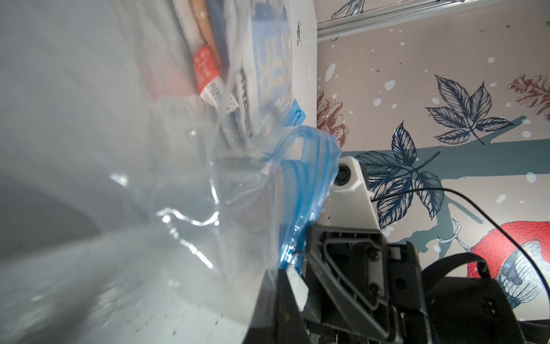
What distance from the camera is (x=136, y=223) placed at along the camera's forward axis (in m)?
0.084

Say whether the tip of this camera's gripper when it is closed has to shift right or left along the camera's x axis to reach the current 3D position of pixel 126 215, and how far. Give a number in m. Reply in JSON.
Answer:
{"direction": "left", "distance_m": 0.061}

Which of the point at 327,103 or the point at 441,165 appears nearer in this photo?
the point at 441,165

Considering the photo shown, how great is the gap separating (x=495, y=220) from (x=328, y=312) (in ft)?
2.205

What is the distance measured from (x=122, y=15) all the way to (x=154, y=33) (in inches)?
0.51

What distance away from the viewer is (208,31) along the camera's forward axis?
0.371ft

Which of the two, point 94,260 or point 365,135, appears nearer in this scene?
point 94,260

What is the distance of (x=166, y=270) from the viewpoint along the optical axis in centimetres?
9.9

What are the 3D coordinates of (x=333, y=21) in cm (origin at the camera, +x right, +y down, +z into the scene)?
(21.5, -49.2, 69.2)

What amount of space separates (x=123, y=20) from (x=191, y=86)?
0.035 metres

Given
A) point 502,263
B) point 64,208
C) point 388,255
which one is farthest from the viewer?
point 502,263

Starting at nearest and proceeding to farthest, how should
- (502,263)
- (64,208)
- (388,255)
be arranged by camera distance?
(64,208)
(388,255)
(502,263)

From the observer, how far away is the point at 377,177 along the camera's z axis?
2.072ft

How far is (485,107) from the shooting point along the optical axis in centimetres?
53.4

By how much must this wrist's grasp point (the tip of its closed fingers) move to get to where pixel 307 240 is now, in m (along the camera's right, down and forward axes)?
(0.019, -0.012, 0.015)

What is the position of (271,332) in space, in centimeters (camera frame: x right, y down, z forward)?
(-0.1, 4.9, 6.1)

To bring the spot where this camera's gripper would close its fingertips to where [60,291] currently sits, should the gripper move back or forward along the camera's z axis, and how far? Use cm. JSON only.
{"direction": "back", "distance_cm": 3.4}

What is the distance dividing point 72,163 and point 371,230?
0.167 meters

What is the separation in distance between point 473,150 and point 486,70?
21.6 cm

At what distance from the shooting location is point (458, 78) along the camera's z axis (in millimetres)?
565

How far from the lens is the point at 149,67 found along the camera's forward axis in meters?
0.084

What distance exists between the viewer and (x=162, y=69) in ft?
0.293

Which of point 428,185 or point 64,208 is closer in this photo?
point 64,208

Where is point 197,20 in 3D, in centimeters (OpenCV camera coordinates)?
(-4.2, -7.6, 10.5)

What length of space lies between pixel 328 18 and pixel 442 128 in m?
0.504

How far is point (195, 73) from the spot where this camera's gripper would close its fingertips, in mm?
108

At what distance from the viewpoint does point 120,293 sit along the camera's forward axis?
0.256 feet
